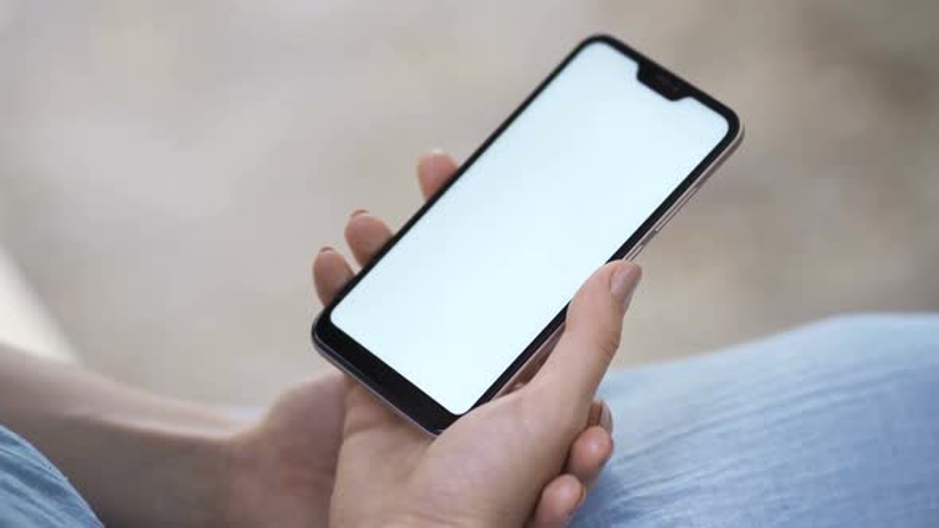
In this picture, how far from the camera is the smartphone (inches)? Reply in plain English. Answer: 20.1 in.
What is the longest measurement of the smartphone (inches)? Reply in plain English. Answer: 5.9 in end to end.
